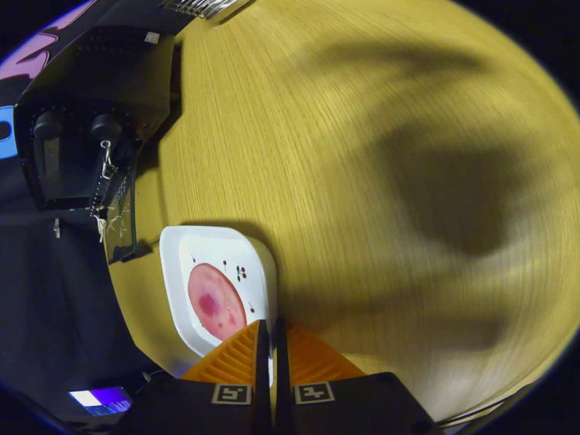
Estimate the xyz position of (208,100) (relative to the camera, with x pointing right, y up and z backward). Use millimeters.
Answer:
(-76, 132, -183)

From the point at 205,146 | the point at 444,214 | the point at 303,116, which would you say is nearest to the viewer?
the point at 444,214

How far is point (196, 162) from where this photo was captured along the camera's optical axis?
0.643ft

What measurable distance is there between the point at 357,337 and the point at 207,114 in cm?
24.2

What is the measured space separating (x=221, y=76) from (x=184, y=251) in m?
0.204

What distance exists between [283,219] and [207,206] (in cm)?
8.1

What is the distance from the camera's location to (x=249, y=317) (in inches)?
6.38

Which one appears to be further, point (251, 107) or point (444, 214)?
point (251, 107)

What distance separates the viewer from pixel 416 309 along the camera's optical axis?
105 millimetres

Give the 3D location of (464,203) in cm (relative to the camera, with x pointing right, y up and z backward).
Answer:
(8.8, 0.9, -8.9)

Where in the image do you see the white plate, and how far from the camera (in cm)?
[183, 299], 21.4 cm

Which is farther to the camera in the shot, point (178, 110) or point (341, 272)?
point (178, 110)

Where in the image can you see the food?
[215,300]

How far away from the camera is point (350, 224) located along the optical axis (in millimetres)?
124

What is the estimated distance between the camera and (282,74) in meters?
0.138

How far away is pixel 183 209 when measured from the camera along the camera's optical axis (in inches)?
8.41

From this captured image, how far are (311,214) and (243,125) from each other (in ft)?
0.318

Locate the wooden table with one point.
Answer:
(381,143)

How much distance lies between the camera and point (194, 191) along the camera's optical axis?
0.200 metres

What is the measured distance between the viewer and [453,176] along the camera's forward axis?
0.300ft
